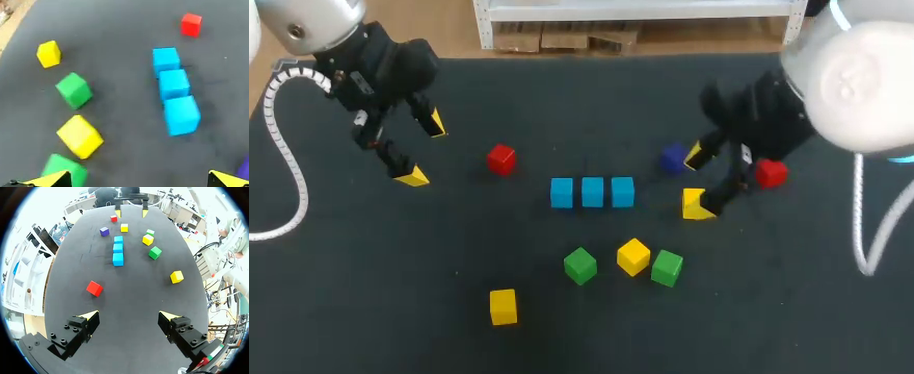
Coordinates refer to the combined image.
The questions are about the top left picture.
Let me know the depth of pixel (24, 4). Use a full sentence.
Pixel (24, 4) is at a depth of 2.752 metres.
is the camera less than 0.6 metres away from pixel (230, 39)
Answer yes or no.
Yes
